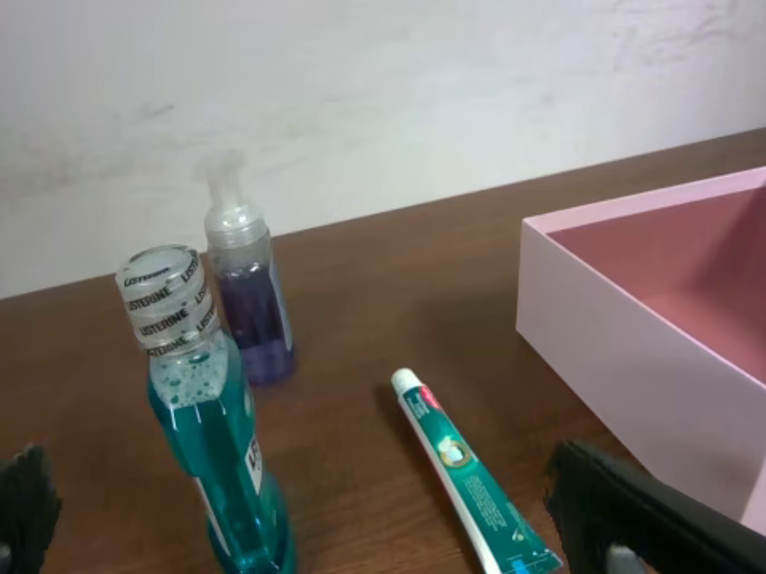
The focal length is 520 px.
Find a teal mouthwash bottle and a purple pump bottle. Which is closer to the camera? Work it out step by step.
Teal mouthwash bottle: pixel (208, 429), depth ≈ 18.4 cm
Purple pump bottle: pixel (248, 281), depth ≈ 35.5 cm
Comparison: 18.4 < 35.5
Closer to the camera: teal mouthwash bottle
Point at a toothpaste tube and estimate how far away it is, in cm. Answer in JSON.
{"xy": [466, 487], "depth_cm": 26.7}
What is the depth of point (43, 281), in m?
0.607
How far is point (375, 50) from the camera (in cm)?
55.2
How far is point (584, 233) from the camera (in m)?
0.355
